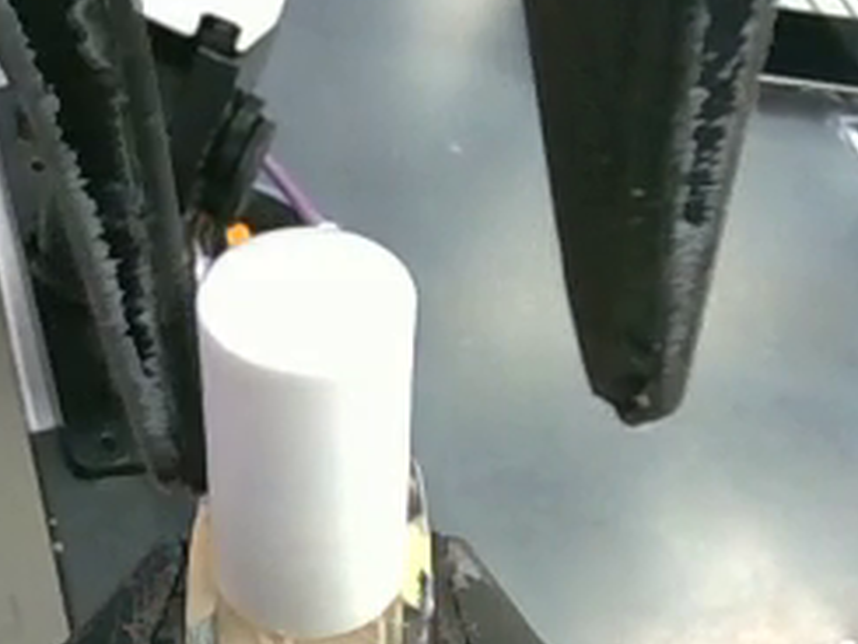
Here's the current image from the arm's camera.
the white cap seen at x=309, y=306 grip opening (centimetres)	1.4
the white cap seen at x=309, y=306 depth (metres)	0.093
